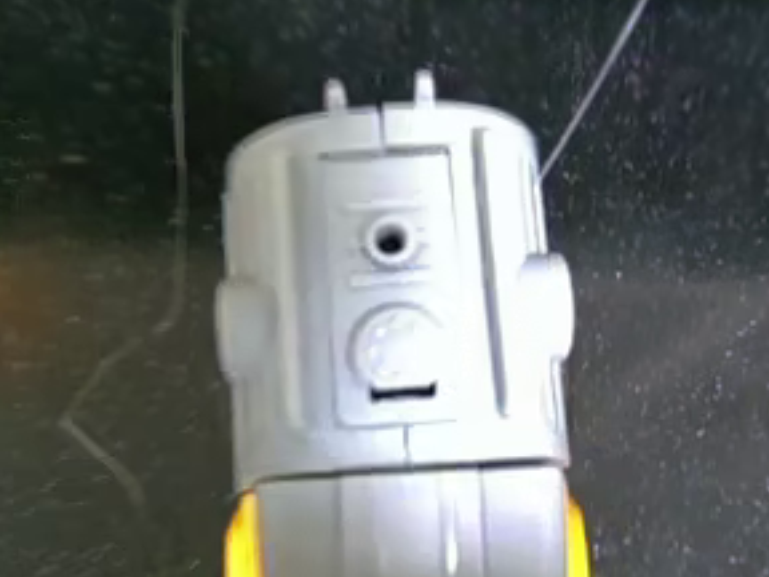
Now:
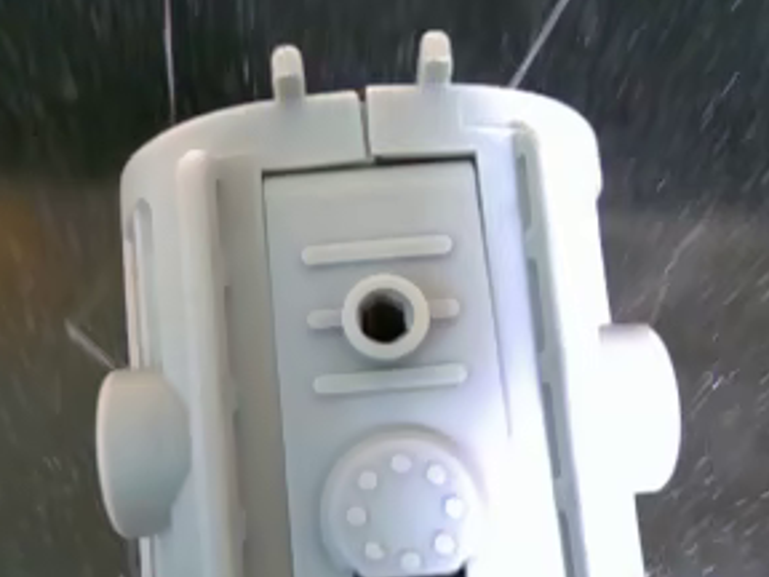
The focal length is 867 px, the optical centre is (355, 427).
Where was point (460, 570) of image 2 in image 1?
moved
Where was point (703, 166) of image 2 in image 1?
[765, 240]
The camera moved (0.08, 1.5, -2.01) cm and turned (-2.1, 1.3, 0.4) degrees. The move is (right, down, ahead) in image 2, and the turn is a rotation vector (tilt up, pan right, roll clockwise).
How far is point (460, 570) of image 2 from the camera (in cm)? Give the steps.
Match in image 1: it moved, so can't triangulate
Depth ≈ 7.7 cm
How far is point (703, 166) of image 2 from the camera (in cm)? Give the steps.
Match in image 1: (765, 240)
Lens distortion: small
Corrected for the turn = (765, 240) rotated by (2.1, -1.3, -0.4) degrees = (743, 206)
Parallax in x = 743 - 703 = 40 px
Pixels from centre = 743 - 355 = 388 px
Depth = (focal length · move right - pixels from centre · move ahead) / parallax = (867 · 0.08 - 388 · (-2.01)) / 40 = (69.36 - (-779.88)) / 40 = 849.24 / 40 = 21.2 cm
